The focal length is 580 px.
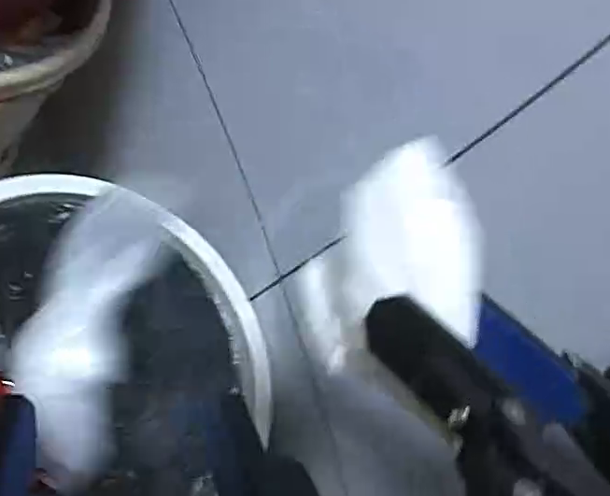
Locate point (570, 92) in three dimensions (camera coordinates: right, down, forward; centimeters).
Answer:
(11.4, -6.2, 21.5)

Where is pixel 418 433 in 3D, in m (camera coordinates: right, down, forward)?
(0.064, 0.095, 0.289)

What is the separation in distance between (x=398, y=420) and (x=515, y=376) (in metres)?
0.150

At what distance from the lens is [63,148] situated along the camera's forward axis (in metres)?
0.600

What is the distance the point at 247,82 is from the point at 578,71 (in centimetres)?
22.2

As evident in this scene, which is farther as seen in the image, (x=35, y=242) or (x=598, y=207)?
(x=35, y=242)

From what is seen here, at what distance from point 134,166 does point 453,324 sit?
392 mm

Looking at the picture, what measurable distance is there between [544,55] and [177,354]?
30.1cm

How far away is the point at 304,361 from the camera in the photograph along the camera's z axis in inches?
13.91

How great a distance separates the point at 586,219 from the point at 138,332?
310 mm

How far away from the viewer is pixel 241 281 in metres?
0.396

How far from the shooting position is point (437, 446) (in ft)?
0.919

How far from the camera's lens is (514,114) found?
9.46 inches

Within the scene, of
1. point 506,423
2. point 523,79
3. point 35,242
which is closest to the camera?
point 506,423

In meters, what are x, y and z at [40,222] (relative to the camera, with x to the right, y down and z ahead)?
(-0.162, -0.016, 0.327)

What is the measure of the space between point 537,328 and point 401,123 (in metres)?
0.118

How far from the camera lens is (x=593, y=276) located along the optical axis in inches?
8.58

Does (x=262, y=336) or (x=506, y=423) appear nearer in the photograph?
(x=506, y=423)

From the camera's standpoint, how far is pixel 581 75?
21.0 cm

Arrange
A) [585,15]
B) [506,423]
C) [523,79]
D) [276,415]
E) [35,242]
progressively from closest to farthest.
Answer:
[506,423], [585,15], [523,79], [35,242], [276,415]

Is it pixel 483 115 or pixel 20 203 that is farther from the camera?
pixel 20 203

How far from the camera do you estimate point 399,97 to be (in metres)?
0.283

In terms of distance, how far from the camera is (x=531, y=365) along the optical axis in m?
0.157
